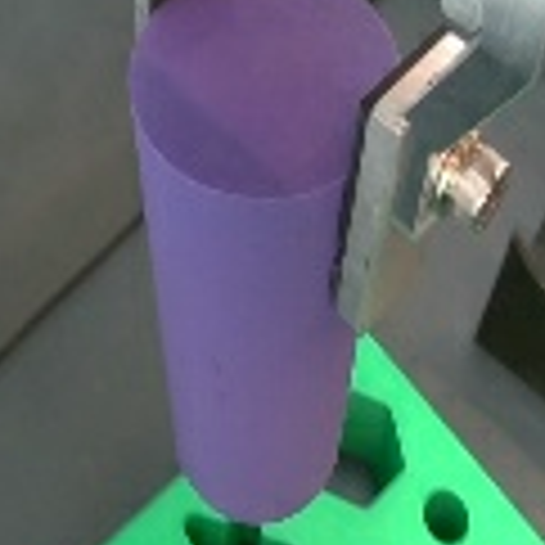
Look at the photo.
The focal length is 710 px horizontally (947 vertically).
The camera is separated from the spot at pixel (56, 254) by 0.445 m.
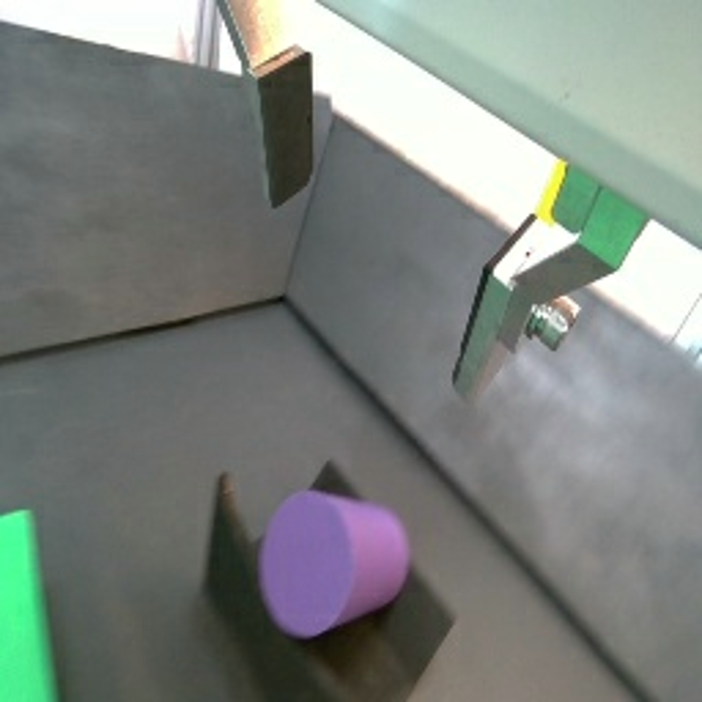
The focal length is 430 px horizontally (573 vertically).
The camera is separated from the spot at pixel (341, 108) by 0.661 m.
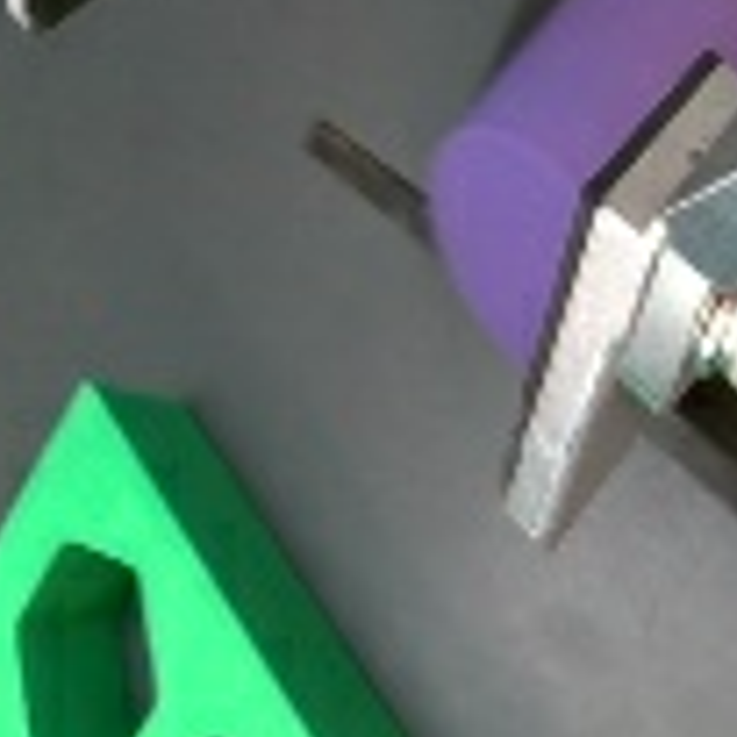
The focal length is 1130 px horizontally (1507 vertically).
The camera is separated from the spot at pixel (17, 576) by 0.324 m.
